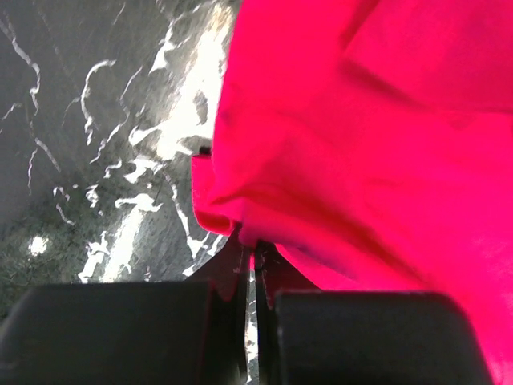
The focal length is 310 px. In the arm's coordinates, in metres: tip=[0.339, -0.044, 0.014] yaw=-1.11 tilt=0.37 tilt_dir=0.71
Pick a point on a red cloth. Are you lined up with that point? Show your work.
Red cloth: at (362, 156)
Spot straight below the gripper: (254, 233)
Error right in the picture ≈ 0.044 m
Error up in the picture ≈ 0.043 m
Picture right, in the arm's axes = (cos(yaw), sin(yaw)) = (cos(-1.11), sin(-1.11)) = (0.445, -0.896)
Picture up, in the arm's axes = (-sin(yaw), cos(yaw)) = (0.896, 0.445)
Move = error right * picture right + error up * picture up = 0.044 * (0.445, -0.896) + 0.043 * (0.896, 0.445) = (0.058, -0.020) m
Goal = tip + move = (0.339, -0.044) + (0.058, -0.020) = (0.397, -0.064) m
Length of the move = sqrt(0.058^2 + (-0.020)^2) = 0.061 m
Lined up (within 0.02 m)? 0.061 >= 0.02, so no
